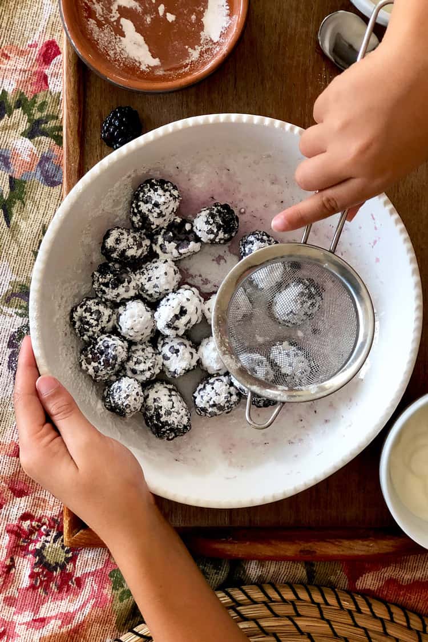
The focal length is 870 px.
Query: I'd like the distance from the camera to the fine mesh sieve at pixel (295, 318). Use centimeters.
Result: 45.1
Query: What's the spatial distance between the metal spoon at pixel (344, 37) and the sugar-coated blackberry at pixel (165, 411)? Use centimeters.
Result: 21.0
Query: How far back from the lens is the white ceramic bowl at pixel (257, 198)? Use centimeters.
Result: 46.5
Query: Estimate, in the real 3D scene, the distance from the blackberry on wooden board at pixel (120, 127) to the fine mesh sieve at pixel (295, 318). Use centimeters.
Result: 13.2
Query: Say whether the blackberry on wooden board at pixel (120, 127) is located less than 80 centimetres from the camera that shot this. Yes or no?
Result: yes
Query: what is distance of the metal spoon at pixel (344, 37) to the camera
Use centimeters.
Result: 44.4
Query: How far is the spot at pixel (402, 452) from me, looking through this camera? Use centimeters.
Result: 45.5
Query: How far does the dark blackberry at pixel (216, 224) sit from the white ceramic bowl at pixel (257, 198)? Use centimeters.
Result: 3.5
